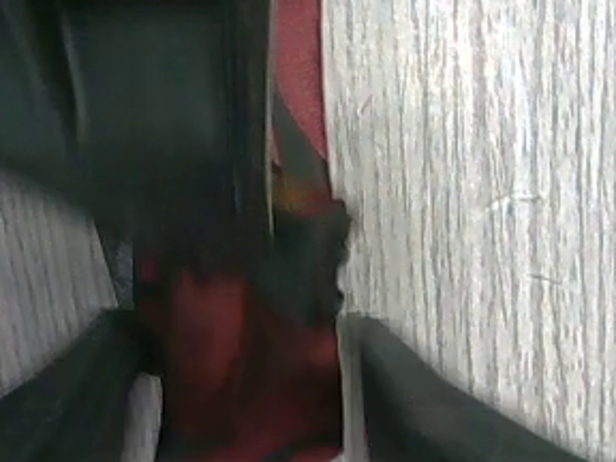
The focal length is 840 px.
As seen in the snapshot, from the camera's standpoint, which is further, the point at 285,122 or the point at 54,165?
the point at 285,122

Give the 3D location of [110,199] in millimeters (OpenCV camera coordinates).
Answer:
(-25, -4, 105)

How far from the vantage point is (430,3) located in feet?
0.476

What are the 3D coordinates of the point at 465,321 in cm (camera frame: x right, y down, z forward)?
(2.9, 1.7, 15.9)

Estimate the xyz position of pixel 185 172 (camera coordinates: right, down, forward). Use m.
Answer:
(-0.015, -0.007, 0.102)

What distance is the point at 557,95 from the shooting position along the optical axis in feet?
0.493

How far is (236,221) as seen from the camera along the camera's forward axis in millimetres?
111

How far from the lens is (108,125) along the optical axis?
0.311 feet

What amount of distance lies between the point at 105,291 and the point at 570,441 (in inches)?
3.72

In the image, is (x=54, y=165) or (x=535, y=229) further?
(x=535, y=229)

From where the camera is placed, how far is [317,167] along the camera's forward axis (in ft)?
0.488

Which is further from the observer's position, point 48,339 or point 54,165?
point 48,339

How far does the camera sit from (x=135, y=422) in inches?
6.31

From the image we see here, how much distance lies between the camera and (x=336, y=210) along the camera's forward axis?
0.148 metres

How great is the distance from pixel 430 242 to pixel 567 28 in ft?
0.145

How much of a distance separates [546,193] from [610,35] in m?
0.029

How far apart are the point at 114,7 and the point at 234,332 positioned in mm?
60

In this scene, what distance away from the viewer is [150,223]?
4.31 inches

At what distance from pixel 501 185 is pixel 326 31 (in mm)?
42

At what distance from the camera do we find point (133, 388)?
148 mm
